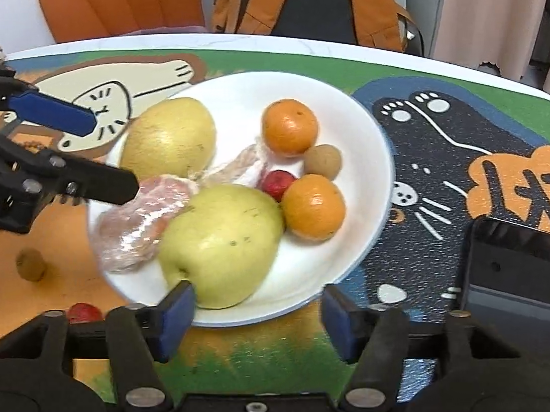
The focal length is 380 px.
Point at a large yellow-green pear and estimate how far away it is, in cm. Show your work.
Location: (221, 245)
Endpoints: (177, 215), (268, 272)
Size in pixels = √((268 − 177)² + (272 − 215)²) = 107 px
Real size ≈ 5.6 cm
Depth = focal length × real size / size in pixels = 380 × 5.6 / 107 = 19.9 cm
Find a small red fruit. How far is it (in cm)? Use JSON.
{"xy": [277, 182], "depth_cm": 24.4}
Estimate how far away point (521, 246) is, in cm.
19.8
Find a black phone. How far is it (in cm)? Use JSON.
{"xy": [515, 284], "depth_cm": 18.5}
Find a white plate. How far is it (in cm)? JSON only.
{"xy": [235, 100], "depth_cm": 30.0}
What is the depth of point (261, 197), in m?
0.209
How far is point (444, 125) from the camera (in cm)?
28.1
